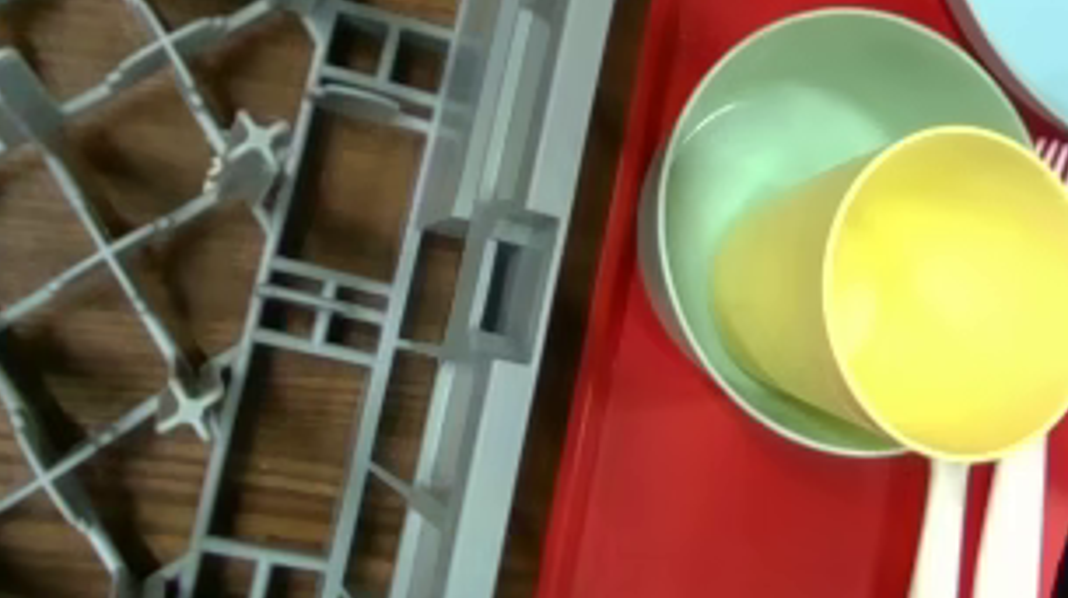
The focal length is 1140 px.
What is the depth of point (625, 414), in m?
0.327
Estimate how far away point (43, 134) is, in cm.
27.1
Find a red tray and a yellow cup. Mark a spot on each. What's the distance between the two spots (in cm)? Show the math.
Red tray: pixel (733, 540), depth: about 33.3 cm
Yellow cup: pixel (912, 274), depth: about 32.0 cm
Difference across the image: about 9.3 cm
Depth difference = 33.3 - 32.0 = 1.3 cm
Total distance = sqrt(difference across the image^2 + depth difference^2) = sqrt(9.3^2 + 1.3^2) = 9.4 cm
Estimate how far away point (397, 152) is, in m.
0.317
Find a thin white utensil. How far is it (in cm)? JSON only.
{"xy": [1006, 582], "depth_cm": 34.6}
